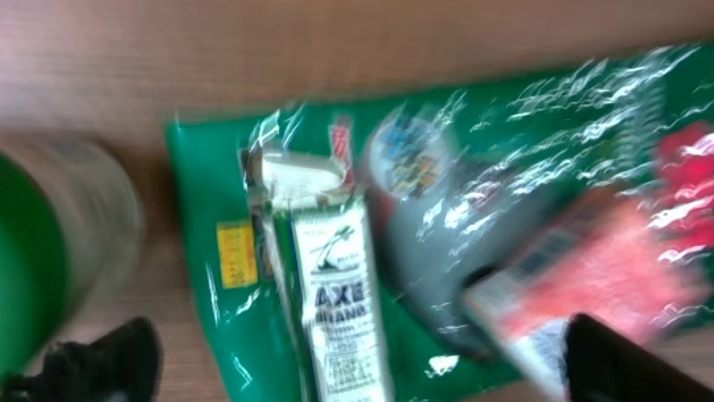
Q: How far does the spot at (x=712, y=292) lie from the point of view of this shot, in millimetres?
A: 198 millimetres.
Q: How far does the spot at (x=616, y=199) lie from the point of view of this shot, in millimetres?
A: 163 millimetres.
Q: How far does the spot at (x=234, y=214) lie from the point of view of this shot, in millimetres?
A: 146 millimetres.
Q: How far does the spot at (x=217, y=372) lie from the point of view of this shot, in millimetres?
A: 175 millimetres.
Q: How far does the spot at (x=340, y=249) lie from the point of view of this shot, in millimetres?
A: 147 millimetres.
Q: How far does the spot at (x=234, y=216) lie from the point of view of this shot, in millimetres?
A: 146 millimetres.
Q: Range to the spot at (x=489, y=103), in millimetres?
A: 164 millimetres.
